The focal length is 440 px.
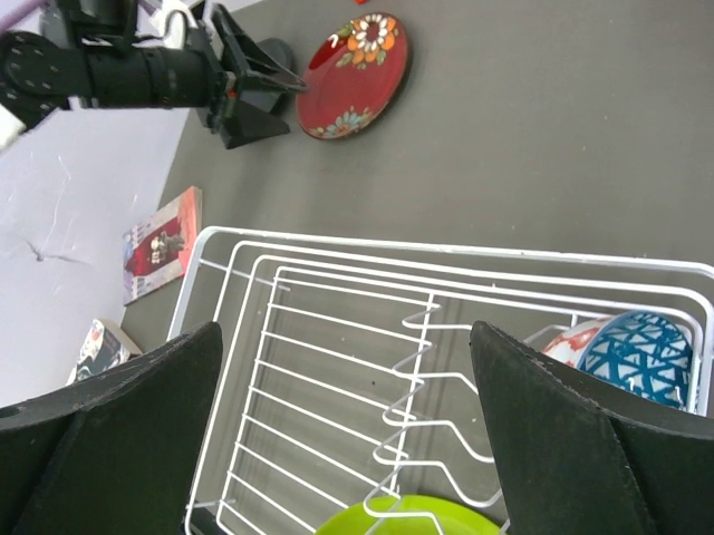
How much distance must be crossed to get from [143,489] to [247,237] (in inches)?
19.05

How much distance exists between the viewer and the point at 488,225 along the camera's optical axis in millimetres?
373

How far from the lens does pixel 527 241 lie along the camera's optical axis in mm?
349

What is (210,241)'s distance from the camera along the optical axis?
60.4 cm

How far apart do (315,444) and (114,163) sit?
0.602m

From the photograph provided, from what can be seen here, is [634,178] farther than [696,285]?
Yes

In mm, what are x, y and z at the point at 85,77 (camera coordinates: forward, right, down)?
(357, -224, -160)

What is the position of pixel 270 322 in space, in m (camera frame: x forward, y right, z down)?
(0.495, -0.098, 0.058)

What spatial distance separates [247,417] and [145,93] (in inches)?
13.54

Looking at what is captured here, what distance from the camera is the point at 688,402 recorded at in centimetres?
24.0

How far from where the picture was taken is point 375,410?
391 mm

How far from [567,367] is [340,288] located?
34.8 cm

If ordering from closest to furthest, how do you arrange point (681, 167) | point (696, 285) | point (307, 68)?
point (696, 285)
point (681, 167)
point (307, 68)

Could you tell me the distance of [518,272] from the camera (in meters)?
0.347

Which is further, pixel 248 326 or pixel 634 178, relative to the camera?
pixel 248 326

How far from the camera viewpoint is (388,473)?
369 millimetres

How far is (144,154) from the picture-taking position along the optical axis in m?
0.773

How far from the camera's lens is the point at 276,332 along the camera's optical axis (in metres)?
0.486

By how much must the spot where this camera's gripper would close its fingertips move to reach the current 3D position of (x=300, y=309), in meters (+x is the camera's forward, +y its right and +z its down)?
(0.325, -0.057, 0.021)

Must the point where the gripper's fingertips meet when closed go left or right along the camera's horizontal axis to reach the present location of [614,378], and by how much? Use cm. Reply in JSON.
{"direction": "right", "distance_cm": 15.0}

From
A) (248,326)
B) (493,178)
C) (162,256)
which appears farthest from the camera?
(162,256)

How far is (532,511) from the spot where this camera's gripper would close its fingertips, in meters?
0.075

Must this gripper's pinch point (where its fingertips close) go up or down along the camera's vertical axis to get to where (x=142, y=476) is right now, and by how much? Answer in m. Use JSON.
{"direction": "down", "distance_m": 0.023}

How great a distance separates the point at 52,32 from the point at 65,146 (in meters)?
0.376

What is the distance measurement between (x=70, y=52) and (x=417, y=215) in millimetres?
320

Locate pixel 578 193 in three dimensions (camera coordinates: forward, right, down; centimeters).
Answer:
(33.5, 17.1, -6.0)

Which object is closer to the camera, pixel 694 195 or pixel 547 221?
pixel 694 195
